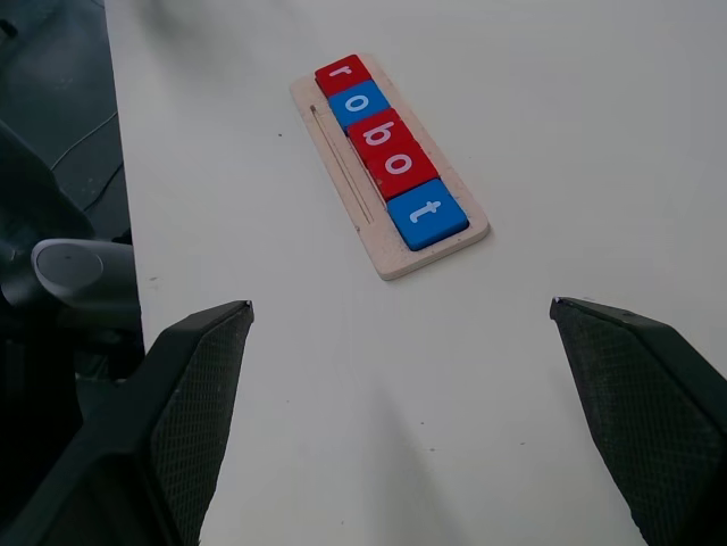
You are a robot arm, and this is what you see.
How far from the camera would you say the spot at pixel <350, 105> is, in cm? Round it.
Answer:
It's 25cm away.
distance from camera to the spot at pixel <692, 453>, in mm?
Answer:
The camera is 61mm from the spot at pixel <692, 453>.
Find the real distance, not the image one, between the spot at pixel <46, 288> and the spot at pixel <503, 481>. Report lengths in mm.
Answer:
About 442mm, straight-line.
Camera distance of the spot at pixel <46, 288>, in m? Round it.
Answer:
Depth: 0.42m.
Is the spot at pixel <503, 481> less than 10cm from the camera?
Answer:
No.
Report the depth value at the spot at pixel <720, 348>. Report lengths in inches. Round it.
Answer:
Roughly 6in.
